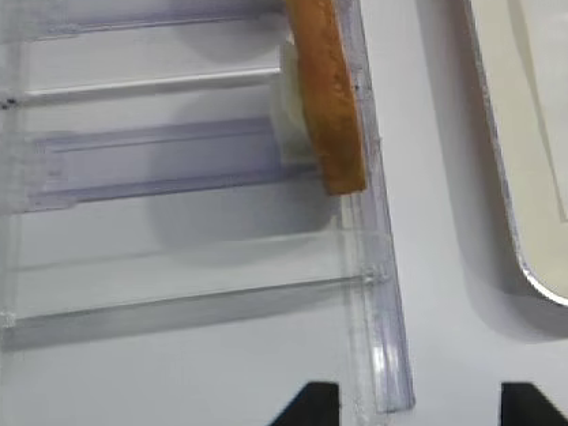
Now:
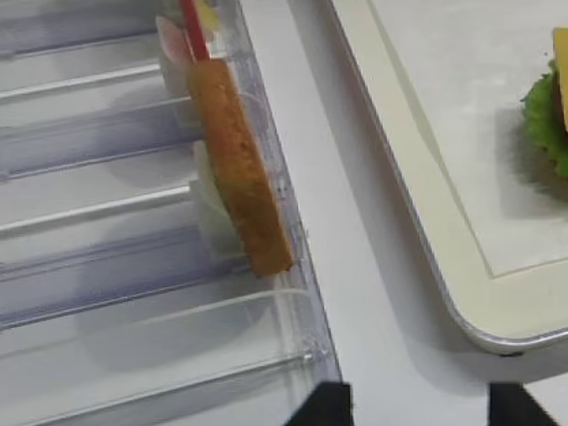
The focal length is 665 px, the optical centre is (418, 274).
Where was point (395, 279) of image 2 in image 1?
[464, 208]
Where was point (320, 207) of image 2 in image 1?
[397, 113]
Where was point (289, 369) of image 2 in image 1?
[349, 287]
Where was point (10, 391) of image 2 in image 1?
[83, 268]
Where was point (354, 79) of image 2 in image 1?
out of view
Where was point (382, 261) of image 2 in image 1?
[453, 186]
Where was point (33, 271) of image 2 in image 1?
[104, 143]
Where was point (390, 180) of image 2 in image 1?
[473, 92]
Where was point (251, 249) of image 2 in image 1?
[327, 175]
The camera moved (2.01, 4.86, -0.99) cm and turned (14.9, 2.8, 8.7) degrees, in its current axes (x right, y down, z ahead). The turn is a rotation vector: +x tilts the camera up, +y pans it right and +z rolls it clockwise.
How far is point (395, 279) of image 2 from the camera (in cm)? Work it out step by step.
Match in image 1: (464, 208)
Lens distortion: small
Corrected for the turn = (464, 208) rotated by (-14.9, -2.8, -8.7) degrees = (434, 378)
Parallax in y = 378 - 279 = 99 px
Pixels from centre = 378 - 274 = 104 px
Depth = (focal length * move down - pixels from centre * move ahead) / parallax = (665 * 4.86 - 104 * (-0.99)) / 99 = (3231.9 - (-102.96)) / 99 = 3334.86 / 99 = 33.7 cm
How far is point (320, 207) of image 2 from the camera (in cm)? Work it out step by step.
Match in image 1: (397, 113)
Lens distortion: small
Corrected for the turn = (397, 113) rotated by (-14.9, -2.8, -8.7) degrees = (355, 295)
Parallax in y = 295 - 207 = 88 px
Pixels from centre = 295 - 274 = 21 px
Depth = (focal length * move down - pixels from centre * move ahead) / parallax = (665 * 4.86 - 21 * (-0.99)) / 88 = (3231.9 - (-20.79)) / 88 = 3252.69 / 88 = 37.0 cm
